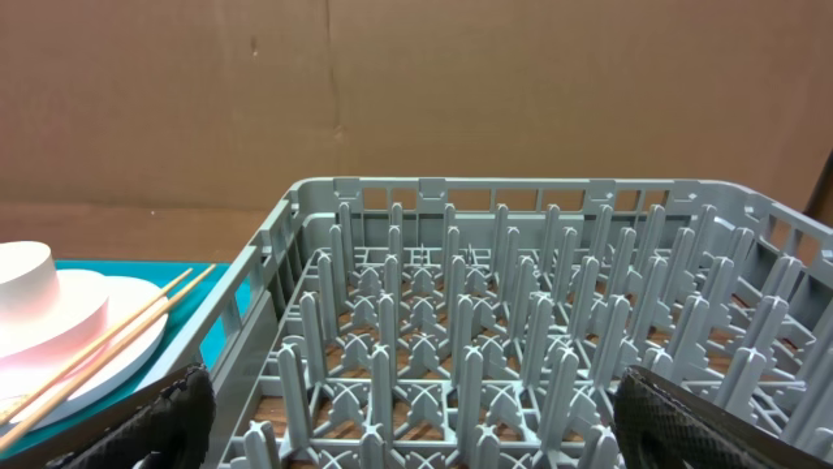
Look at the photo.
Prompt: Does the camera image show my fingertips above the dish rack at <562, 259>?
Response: No.

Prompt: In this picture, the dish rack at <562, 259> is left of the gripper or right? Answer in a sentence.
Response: Aligning the TCP with the dish rack at <562, 259> requires a shift to the right.

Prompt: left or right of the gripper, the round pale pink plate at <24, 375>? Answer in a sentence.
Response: Compared with the jaws, the round pale pink plate at <24, 375> is off to the left.

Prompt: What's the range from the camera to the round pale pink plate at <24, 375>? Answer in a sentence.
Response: In camera coordinates, the round pale pink plate at <24, 375> has a depth of 11.3 in.

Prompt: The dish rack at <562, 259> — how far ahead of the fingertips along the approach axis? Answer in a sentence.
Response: Along where the gripper points, the separation between its tips and the dish rack at <562, 259> is 11.1 in.

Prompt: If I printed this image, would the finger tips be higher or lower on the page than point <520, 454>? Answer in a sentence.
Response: In the image, the finger tips appear higher than point <520, 454>.

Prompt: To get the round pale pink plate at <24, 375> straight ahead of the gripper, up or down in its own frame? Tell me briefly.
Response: Go down.

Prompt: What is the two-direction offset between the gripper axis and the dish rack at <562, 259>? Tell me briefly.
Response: Shift 5.5 in to the right and 4.7 in down.

